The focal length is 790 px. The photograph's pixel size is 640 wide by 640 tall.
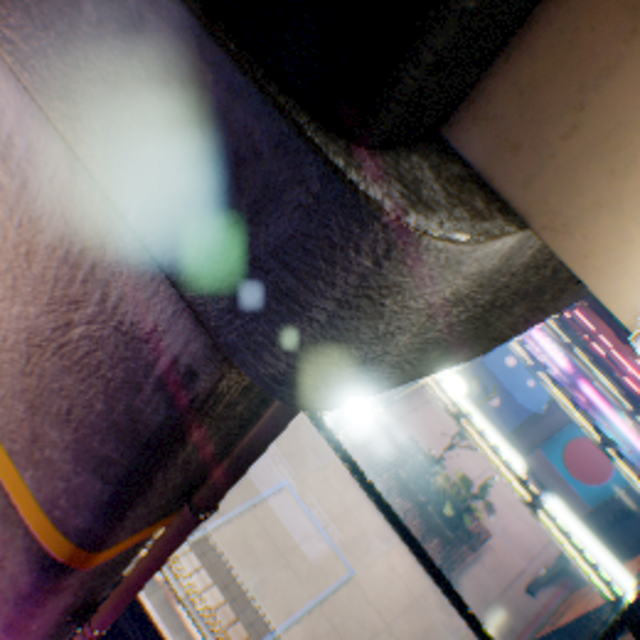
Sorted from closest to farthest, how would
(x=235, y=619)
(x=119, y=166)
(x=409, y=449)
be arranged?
1. (x=119, y=166)
2. (x=235, y=619)
3. (x=409, y=449)

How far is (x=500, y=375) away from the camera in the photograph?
91.5 feet

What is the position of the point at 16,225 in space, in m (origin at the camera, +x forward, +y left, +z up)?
(5.42, 2.15, 0.67)

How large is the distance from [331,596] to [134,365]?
17.3 m

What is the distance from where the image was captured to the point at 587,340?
2578cm

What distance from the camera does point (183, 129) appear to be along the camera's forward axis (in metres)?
4.03

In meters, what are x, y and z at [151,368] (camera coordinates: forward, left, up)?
(4.86, 1.06, -0.30)

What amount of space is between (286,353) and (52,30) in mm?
2358

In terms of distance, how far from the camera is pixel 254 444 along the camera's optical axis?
5723 millimetres

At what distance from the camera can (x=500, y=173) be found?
3.93m

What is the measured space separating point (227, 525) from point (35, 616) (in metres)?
13.4

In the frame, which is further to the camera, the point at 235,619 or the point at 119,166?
the point at 235,619

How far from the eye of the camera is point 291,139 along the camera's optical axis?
361 cm

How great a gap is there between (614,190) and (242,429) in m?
3.33

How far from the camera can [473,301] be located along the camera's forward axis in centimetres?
474

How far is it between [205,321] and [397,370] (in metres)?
1.34

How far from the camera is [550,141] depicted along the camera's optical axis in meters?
3.74

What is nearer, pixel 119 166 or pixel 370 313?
pixel 370 313

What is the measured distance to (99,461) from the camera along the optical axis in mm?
5515

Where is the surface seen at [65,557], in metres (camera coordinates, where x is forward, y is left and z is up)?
(6.31, 2.09, -1.94)

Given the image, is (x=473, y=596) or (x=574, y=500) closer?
(x=473, y=596)

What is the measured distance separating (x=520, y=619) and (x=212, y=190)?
2279cm

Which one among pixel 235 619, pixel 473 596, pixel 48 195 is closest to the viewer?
pixel 48 195
